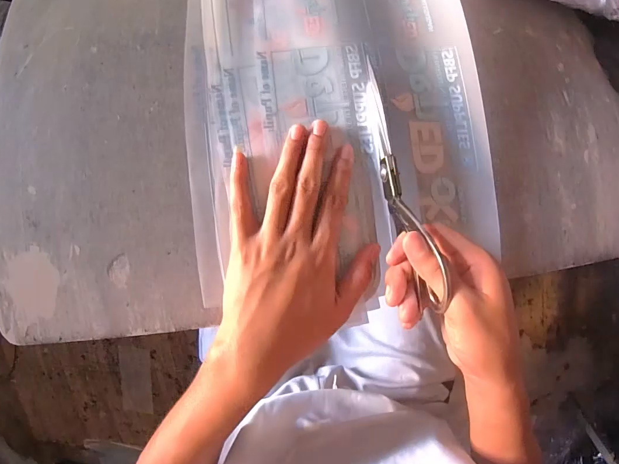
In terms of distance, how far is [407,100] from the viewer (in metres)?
0.31

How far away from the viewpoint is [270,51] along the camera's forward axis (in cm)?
29.8

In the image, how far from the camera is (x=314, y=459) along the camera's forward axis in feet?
1.09

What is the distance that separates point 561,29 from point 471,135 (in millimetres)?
262

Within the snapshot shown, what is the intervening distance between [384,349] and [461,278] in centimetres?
25.8

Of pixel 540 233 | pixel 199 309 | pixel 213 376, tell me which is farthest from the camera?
pixel 540 233

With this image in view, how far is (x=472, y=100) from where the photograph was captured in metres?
0.30

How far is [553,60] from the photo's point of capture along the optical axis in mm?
335

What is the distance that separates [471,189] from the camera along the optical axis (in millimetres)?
312

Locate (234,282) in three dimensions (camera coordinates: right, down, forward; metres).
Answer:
(-0.059, 0.039, 0.275)

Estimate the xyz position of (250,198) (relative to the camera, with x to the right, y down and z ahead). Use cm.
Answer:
(-4.7, -2.7, 28.9)

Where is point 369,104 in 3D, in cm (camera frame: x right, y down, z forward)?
(5.0, -11.1, 29.6)

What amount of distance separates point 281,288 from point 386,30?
0.26m

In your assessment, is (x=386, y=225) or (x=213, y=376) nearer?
(x=213, y=376)

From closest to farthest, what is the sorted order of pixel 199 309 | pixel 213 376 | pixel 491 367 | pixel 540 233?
pixel 491 367 < pixel 213 376 < pixel 199 309 < pixel 540 233

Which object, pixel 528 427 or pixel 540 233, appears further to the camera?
pixel 540 233

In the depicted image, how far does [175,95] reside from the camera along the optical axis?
28.9 centimetres

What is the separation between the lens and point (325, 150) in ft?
0.98

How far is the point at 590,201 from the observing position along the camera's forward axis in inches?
13.09

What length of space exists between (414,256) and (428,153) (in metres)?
0.12

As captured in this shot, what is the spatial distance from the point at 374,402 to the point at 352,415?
32 mm

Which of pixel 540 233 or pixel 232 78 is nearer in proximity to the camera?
pixel 232 78

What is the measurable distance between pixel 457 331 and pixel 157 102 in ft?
1.01
